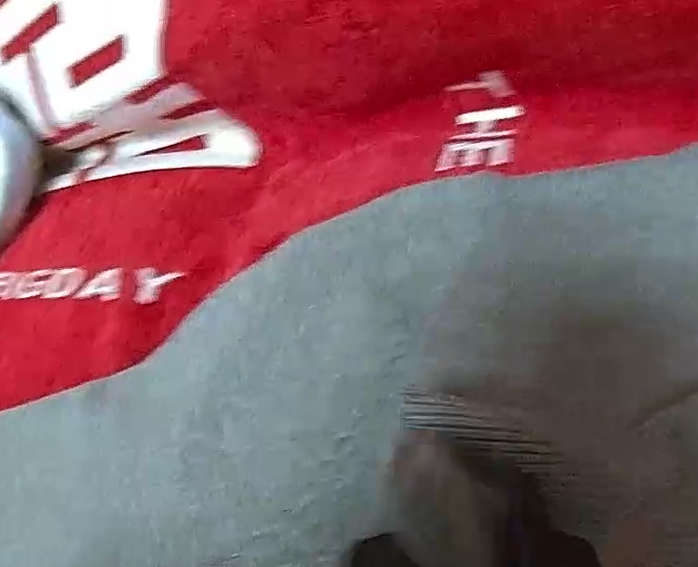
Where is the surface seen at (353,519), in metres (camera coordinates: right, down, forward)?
(0.000, 0.066, 0.147)

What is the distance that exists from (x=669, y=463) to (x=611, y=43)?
0.588 feet

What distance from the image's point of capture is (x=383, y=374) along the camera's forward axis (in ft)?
0.586

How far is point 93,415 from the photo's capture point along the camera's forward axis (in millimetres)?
249

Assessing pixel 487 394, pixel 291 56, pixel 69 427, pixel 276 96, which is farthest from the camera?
pixel 276 96

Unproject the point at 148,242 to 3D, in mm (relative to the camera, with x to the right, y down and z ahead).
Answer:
(-134, -30, 355)

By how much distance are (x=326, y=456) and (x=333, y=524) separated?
0.023 metres

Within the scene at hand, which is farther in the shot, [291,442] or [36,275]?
[36,275]

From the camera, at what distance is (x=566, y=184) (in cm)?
20.7

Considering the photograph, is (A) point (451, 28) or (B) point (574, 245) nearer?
(B) point (574, 245)

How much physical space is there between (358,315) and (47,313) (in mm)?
247

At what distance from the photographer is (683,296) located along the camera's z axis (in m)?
0.155

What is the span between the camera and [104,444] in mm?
228

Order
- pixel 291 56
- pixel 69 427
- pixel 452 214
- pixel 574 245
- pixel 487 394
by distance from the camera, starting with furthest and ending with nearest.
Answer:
pixel 291 56 > pixel 69 427 > pixel 452 214 > pixel 574 245 > pixel 487 394

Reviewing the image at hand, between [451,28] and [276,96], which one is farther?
[276,96]

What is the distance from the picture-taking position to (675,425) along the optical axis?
0.129 meters

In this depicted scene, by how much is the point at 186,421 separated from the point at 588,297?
0.493 ft

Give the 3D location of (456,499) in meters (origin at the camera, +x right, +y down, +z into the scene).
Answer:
(0.026, 0.053, 0.128)

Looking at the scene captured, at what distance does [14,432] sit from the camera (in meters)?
0.267

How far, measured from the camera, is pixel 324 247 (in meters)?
0.232

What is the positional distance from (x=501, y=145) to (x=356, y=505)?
0.195 meters

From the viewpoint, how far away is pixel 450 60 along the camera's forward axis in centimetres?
25.8

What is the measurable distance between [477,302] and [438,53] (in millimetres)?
137
